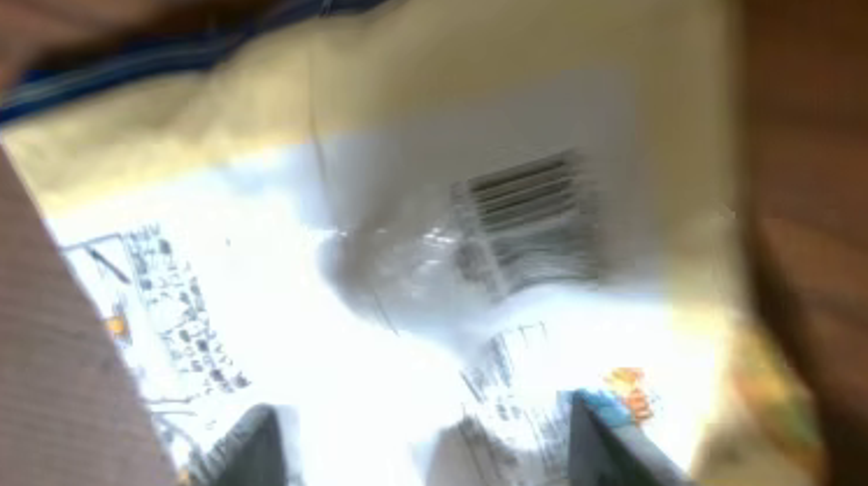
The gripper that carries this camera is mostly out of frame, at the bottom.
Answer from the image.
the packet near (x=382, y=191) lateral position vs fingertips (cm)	left: 0.4
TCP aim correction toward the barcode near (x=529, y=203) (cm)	right: 2.2 / up: 1.2
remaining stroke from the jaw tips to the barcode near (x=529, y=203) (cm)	5.0
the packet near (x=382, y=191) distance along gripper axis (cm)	5.2
